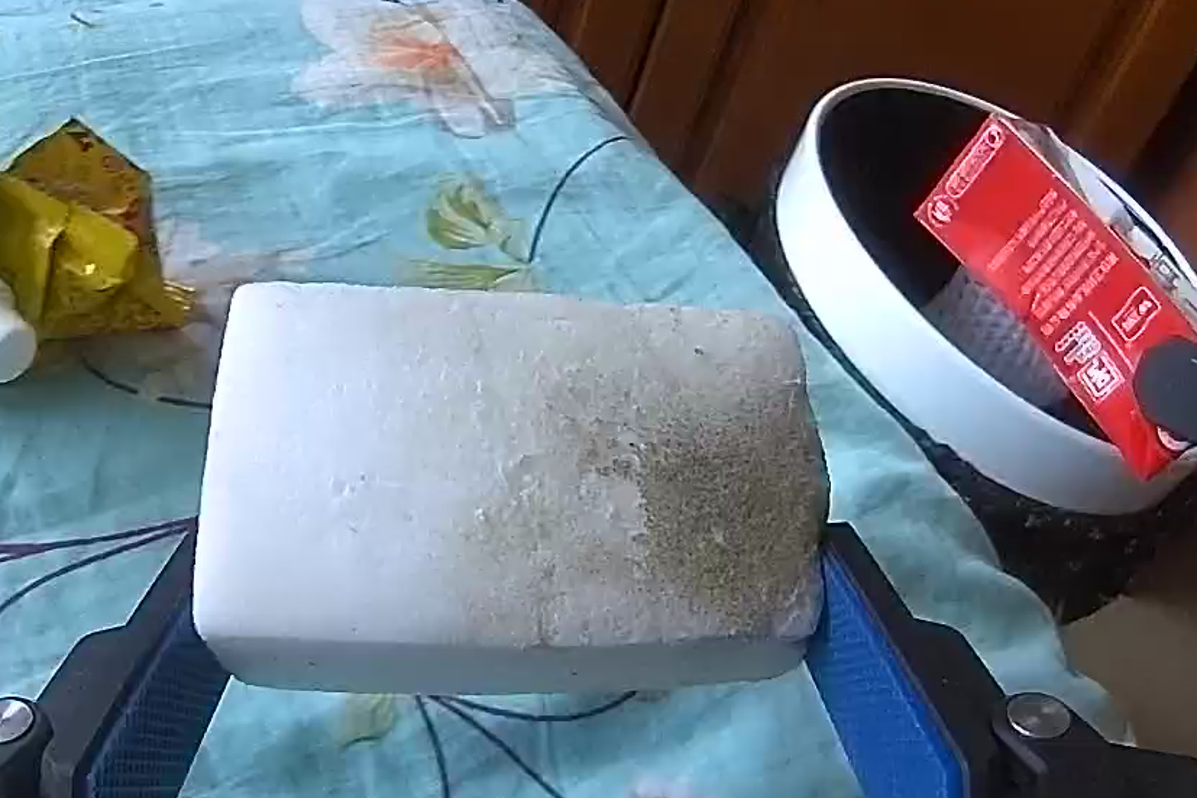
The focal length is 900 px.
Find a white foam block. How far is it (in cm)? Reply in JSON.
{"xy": [447, 493], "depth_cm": 9.9}
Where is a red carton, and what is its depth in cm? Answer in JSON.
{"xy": [1002, 212], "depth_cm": 17.0}
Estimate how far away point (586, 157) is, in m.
0.30
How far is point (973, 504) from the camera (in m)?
0.25
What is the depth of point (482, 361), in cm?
10.8
